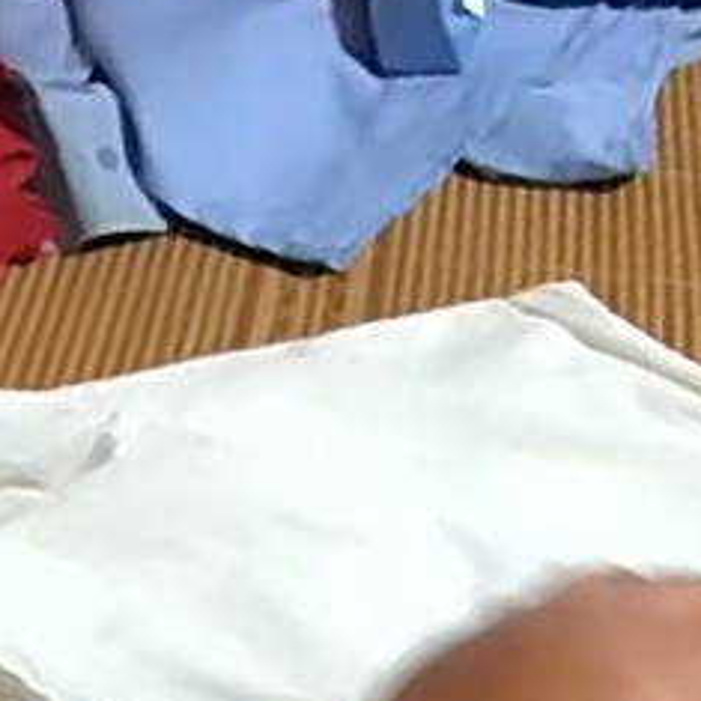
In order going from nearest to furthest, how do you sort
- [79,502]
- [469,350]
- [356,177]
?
[79,502]
[469,350]
[356,177]

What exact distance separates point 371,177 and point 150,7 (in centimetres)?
12.3

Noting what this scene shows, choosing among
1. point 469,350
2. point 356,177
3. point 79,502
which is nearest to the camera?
point 79,502

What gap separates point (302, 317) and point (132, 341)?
6.4 centimetres

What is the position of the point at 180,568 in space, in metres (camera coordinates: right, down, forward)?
(-0.048, 0.061, 0.497)

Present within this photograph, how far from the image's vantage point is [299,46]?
73.8cm

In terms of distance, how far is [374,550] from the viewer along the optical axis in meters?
0.508

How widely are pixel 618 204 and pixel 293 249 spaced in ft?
0.452

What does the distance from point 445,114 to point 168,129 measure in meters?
0.117

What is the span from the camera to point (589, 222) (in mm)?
707

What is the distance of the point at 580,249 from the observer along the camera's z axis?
698 millimetres

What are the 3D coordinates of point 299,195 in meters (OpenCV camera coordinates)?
(-0.020, -0.061, 0.690)

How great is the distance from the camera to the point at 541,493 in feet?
1.799

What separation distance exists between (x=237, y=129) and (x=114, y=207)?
64mm

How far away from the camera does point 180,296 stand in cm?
66.3

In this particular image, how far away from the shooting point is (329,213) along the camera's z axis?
68.9 cm

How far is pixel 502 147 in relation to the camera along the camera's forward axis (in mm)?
714

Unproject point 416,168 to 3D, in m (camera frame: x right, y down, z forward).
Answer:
(0.026, -0.074, 0.711)

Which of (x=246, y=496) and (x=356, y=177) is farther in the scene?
(x=356, y=177)

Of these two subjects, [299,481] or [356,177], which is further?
[356,177]

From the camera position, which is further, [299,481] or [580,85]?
[580,85]

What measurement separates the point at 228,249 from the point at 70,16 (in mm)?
136

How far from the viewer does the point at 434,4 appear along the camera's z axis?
2.393 feet
